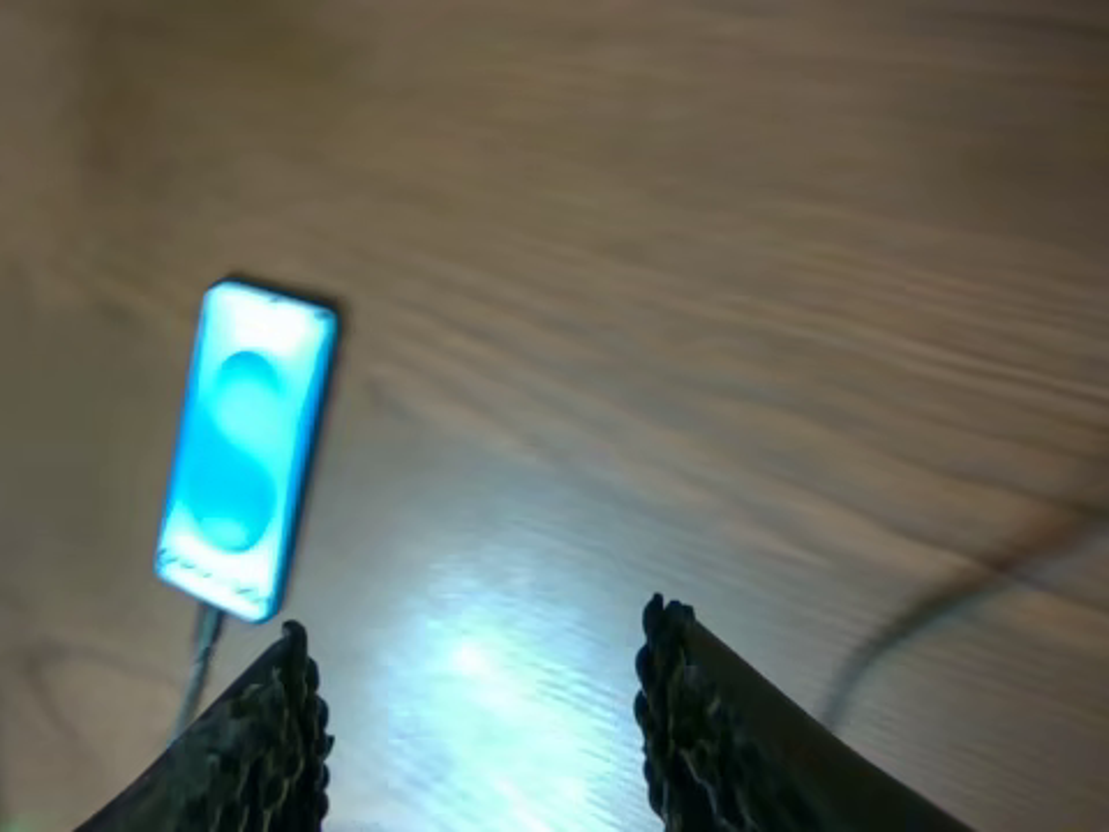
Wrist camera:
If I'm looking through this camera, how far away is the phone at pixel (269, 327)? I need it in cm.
~35.5 cm
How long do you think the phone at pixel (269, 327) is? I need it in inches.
~6.3 in
